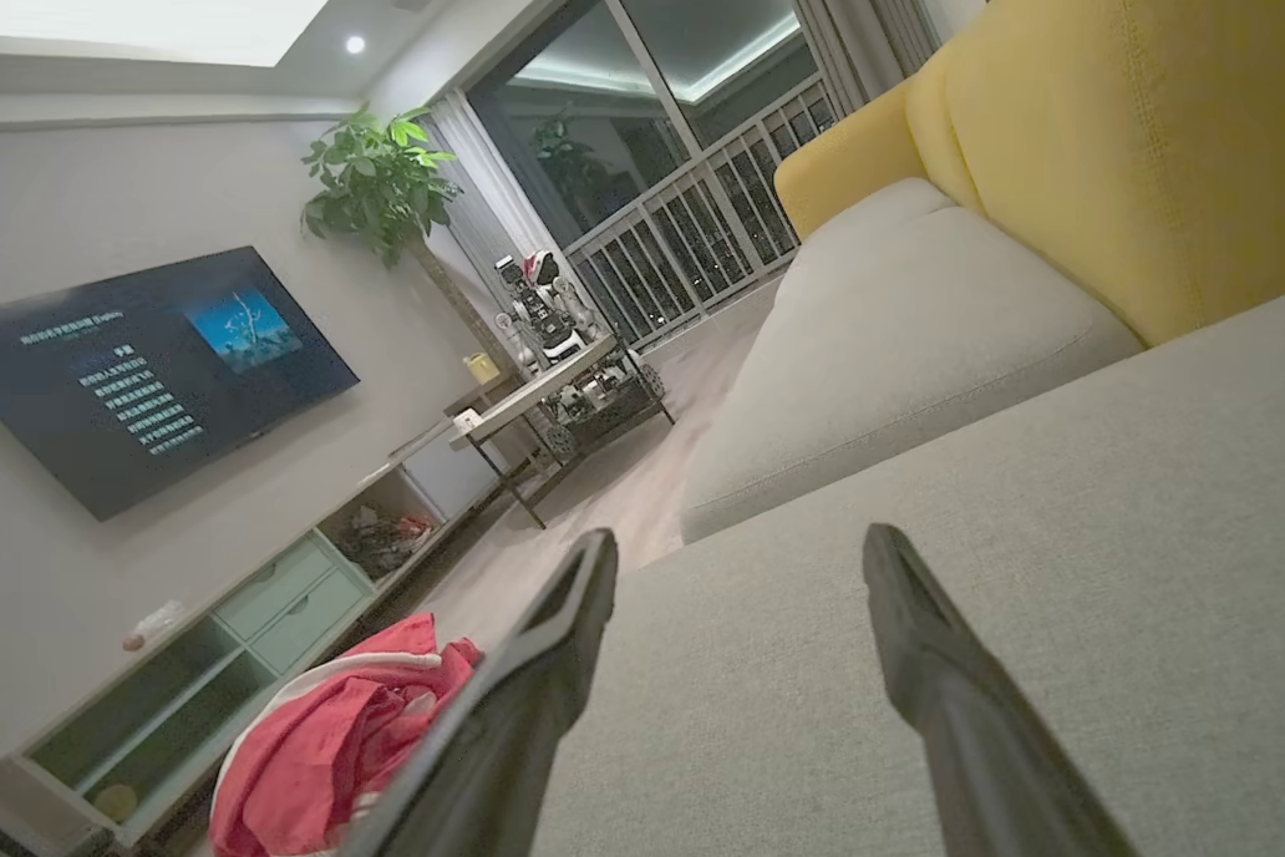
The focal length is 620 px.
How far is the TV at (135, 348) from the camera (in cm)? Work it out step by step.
Physical span ≈ 70.3 cm
Opposite edges: (99, 282), (201, 468)
Apparent span = √((201 - 99)² + (468 - 282)²) = 212 px
Distance from the camera = focal length · physical span / apparent span = 620 · 70.3 / 212 = 205.6 cm
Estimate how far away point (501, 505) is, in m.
2.964
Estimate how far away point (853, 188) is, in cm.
240.0
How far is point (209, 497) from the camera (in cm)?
205.6
